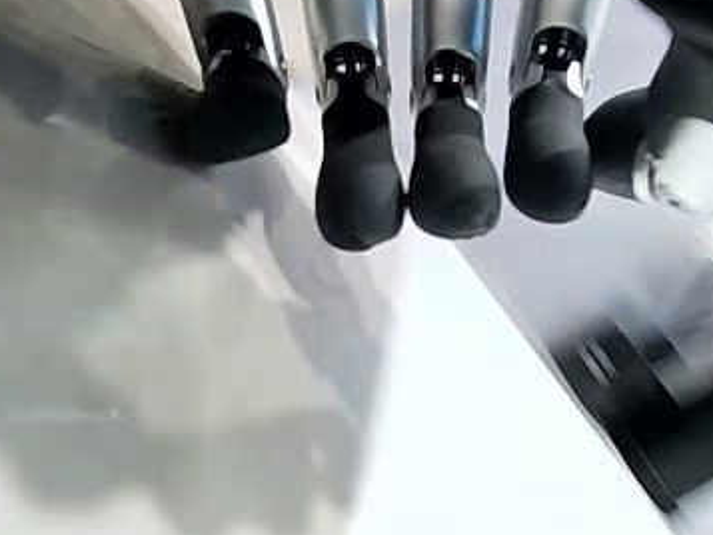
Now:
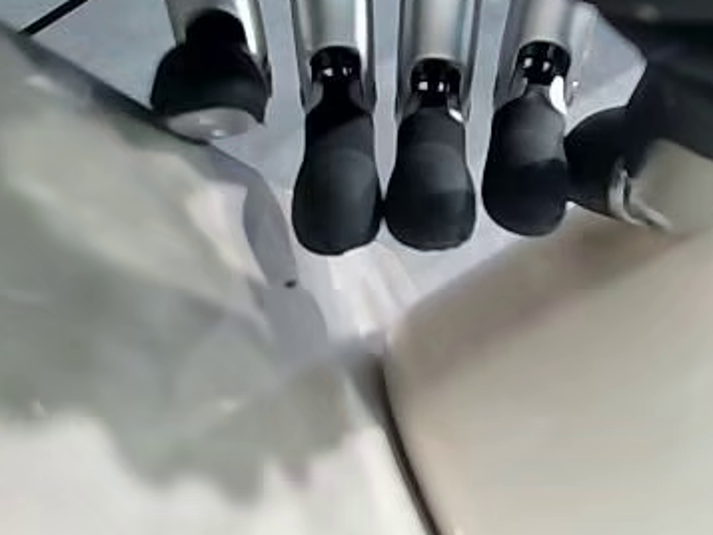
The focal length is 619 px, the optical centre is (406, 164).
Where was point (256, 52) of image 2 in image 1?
on the gripper
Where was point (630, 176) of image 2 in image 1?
on the gripper
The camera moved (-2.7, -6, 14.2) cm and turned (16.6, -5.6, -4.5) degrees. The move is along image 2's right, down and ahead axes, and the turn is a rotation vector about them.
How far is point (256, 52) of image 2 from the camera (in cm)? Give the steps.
Same point in image 1: it moves with the camera, so can't triangulate
Estimated depth ≈ 13.6 cm
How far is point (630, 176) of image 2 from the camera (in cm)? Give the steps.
Same point in image 1: it moves with the camera, so can't triangulate
Estimated depth ≈ 10.8 cm
